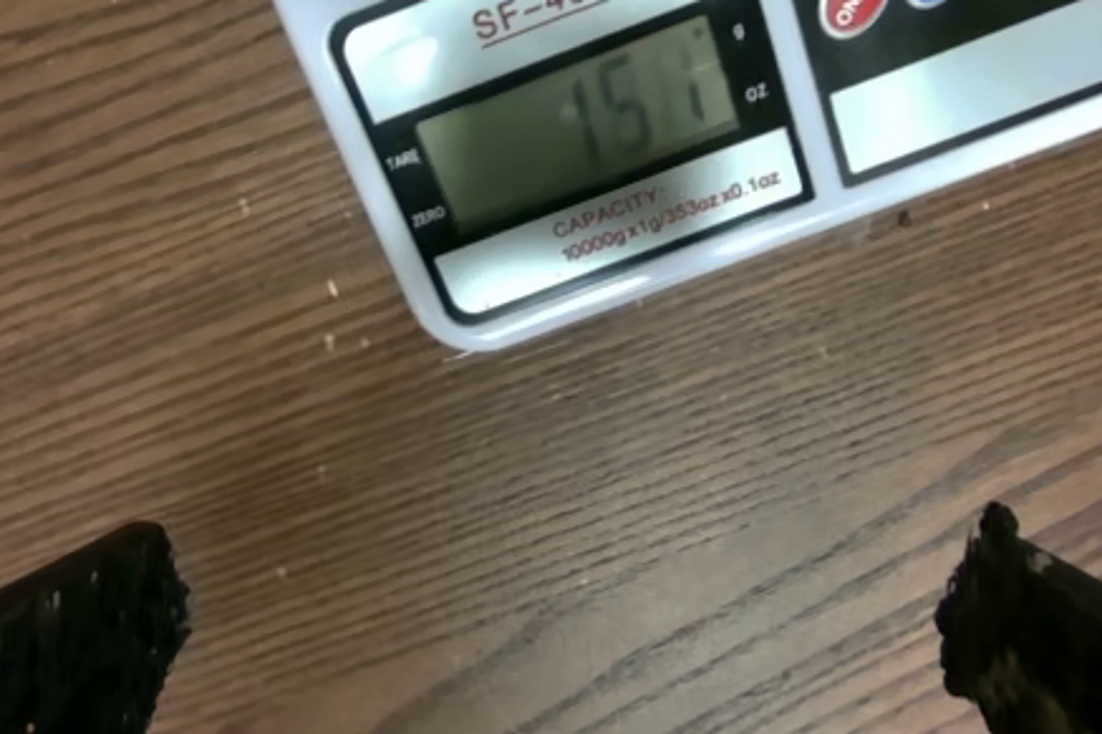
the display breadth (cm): 2
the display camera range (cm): 14
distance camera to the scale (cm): 14
